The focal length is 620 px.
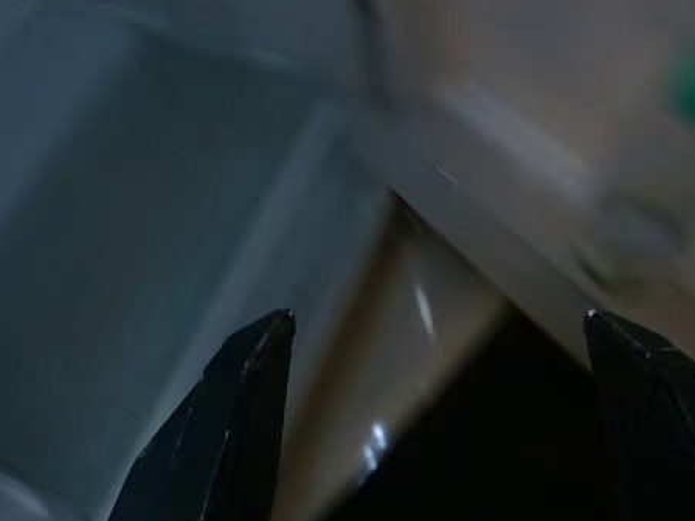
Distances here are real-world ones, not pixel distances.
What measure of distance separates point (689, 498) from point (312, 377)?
2.160 feet

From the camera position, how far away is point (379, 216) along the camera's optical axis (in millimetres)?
736

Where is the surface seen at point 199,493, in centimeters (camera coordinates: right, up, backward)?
(-1.6, -2.5, -6.9)

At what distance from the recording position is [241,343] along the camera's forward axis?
94 mm

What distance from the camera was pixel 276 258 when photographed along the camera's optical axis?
530mm

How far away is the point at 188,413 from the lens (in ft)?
0.262

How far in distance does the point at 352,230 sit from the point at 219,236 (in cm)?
20.3

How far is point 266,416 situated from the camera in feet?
0.295

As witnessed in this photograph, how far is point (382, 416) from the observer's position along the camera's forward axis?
28.40 inches

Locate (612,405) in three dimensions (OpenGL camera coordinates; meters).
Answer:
(0.041, -0.022, -0.093)

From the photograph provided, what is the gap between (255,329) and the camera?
9.9cm

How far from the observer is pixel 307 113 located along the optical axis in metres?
0.542

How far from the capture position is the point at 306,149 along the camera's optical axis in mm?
527

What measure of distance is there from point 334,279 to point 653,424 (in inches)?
23.71

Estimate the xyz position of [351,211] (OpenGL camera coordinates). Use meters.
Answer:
(0.006, 0.052, -0.660)
